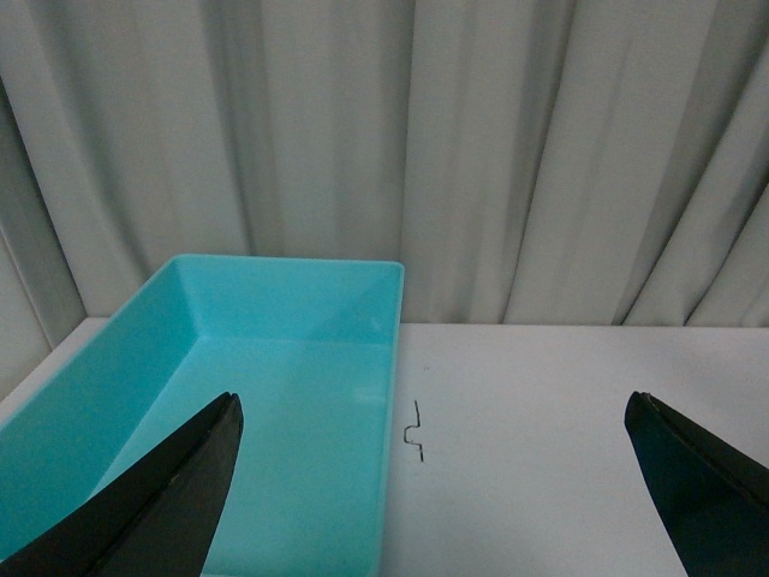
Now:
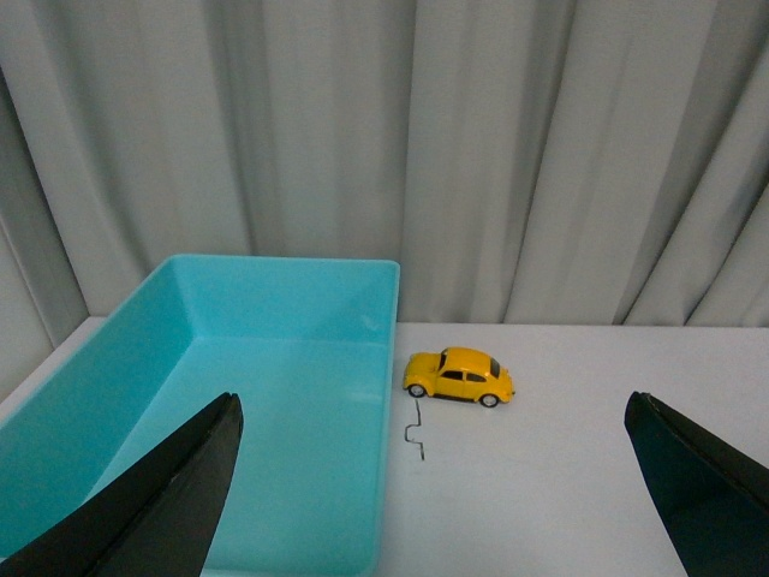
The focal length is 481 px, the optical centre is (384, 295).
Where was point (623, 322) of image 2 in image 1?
[622, 323]
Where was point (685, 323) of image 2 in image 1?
[685, 324]
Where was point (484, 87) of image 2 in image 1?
[485, 88]
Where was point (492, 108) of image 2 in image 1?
[492, 110]
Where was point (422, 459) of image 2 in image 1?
[421, 461]
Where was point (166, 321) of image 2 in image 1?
[167, 322]
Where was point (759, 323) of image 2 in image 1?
[759, 324]
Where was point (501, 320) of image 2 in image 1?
[501, 320]
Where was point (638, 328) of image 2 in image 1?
[638, 329]
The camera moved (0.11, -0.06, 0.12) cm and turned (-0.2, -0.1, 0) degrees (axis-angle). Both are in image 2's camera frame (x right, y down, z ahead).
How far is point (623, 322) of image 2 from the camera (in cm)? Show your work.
Match in image 1: (622, 323)
Lens distortion: small
Corrected for the turn = (622, 323) rotated by (0.2, 0.1, 0) degrees = (623, 321)
Disparity in y = 321 - 322 = -1 px, too small to triangulate
Depth: about 58.6 cm
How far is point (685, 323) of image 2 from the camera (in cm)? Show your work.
Match in image 1: (685, 324)
Lens distortion: small
Corrected for the turn = (685, 324) rotated by (0.2, 0.1, 0) degrees = (686, 322)
Disparity in x = 686 - 685 = 1 px, too small to triangulate
Depth: about 58.9 cm
